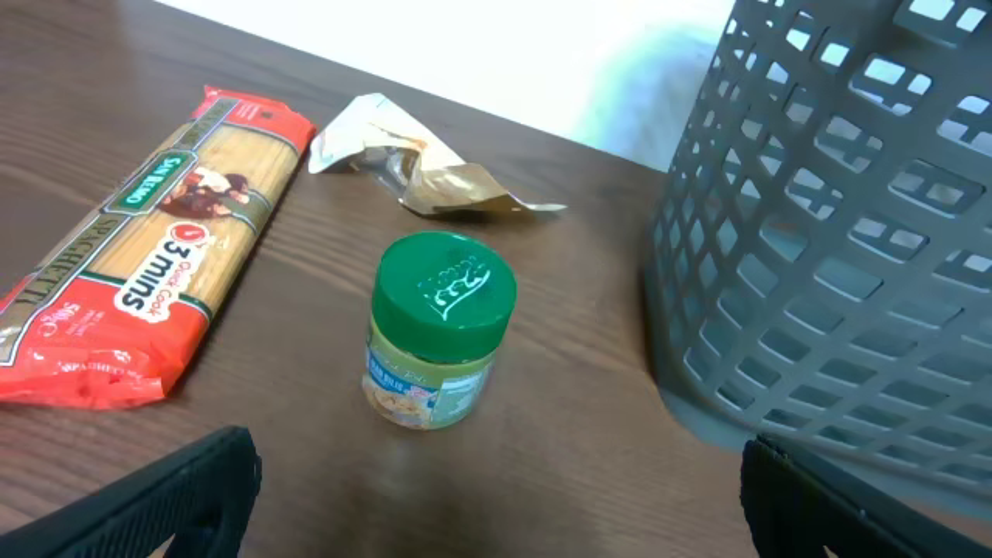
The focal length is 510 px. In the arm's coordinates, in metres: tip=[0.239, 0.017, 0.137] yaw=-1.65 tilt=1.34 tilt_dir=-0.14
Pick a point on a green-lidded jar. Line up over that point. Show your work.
Green-lidded jar: pixel (442, 329)
Spot straight below the gripper: below the picture
Gap right in the picture ≈ -0.006 m
Gap up in the picture ≈ 0.097 m
Picture right, in the arm's axes = (cos(yaw), sin(yaw)) = (cos(-1.65), sin(-1.65)) = (-0.079, -0.997)
Picture up, in the arm's axes = (-sin(yaw), cos(yaw)) = (0.997, -0.079)
Move = gap right · picture right + gap up · picture up = -0.006 · (-0.079, -0.997) + 0.097 · (0.997, -0.079) = (0.097, -0.002) m
Goal = tip + move = (0.239, 0.017) + (0.097, -0.002) = (0.336, 0.015) m
Length of the move = √(0.097² + (-0.002)²) = 0.097 m
Lined up before moving (within 0.02 m)? 0.097 ≥ 0.02, so no
